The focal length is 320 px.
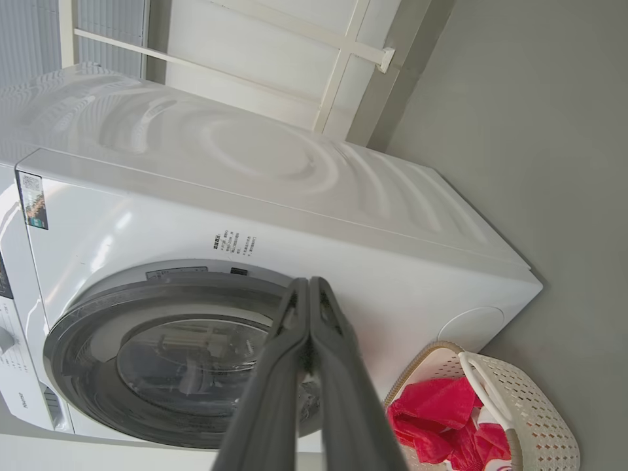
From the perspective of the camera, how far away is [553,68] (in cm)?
53.4

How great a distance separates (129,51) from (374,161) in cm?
93.0

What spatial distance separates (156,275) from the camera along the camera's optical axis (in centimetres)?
37.0

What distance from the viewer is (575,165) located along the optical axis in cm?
47.4

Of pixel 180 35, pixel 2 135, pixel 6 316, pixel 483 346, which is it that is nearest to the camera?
pixel 2 135

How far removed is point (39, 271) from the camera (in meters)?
0.38

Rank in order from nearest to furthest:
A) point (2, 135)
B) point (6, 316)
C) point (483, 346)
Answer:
1. point (2, 135)
2. point (6, 316)
3. point (483, 346)

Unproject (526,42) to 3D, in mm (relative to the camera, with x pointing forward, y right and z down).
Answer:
(594, 395, -358)

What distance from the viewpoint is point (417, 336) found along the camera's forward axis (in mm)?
517

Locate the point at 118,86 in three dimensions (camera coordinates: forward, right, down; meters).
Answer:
(0.566, -0.365, -0.279)

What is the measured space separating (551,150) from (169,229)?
0.58 m

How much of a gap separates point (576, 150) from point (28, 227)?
73.8 cm

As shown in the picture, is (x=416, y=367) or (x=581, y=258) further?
(x=416, y=367)

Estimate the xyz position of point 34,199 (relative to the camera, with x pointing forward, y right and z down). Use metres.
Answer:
(0.329, -0.308, -0.040)

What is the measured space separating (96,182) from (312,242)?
25.2 centimetres

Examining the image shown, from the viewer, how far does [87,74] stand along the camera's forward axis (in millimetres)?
565

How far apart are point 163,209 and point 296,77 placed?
0.94 m

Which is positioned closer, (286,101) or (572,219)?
(572,219)

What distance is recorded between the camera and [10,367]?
48.2 centimetres

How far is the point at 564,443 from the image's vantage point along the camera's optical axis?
14.76 inches

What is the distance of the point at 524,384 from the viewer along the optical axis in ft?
1.43

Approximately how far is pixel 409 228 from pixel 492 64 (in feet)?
1.51

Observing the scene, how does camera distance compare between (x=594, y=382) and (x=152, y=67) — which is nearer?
(x=594, y=382)
